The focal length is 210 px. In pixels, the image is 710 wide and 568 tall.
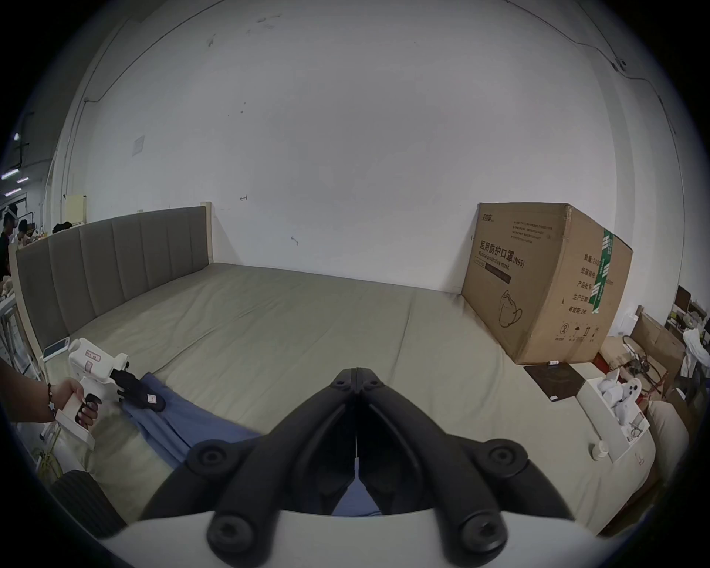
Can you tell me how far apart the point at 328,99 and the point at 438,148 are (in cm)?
61.4

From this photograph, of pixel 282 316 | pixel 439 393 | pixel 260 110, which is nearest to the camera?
pixel 439 393

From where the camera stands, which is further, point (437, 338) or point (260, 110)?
point (260, 110)

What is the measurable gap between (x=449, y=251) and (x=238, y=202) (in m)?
1.193

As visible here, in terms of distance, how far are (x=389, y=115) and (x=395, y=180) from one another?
13.74 inches

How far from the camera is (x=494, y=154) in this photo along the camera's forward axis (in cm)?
79.9

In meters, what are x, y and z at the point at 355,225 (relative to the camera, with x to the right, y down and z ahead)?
(0.005, -0.292, 1.015)

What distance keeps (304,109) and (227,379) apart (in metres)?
1.206

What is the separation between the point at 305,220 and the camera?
103.0 cm

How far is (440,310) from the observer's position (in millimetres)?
815

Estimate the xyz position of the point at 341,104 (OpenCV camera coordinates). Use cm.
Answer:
(-6.5, -90.9, 80.6)

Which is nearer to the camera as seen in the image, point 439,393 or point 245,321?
point 439,393

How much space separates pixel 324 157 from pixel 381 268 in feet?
2.103

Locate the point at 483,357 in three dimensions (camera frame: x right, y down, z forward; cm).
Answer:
(38.2, 21.7, 52.4)

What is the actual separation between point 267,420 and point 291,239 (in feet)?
3.040

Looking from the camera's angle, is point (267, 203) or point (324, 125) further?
point (267, 203)

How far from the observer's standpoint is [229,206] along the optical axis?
103.7 cm

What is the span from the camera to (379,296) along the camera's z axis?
2.940 feet

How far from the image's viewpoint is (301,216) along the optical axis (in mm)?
1026

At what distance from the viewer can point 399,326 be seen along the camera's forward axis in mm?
667

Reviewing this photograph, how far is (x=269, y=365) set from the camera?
429mm

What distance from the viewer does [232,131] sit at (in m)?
0.879

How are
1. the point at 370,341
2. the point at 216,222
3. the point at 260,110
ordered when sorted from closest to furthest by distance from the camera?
1. the point at 370,341
2. the point at 260,110
3. the point at 216,222
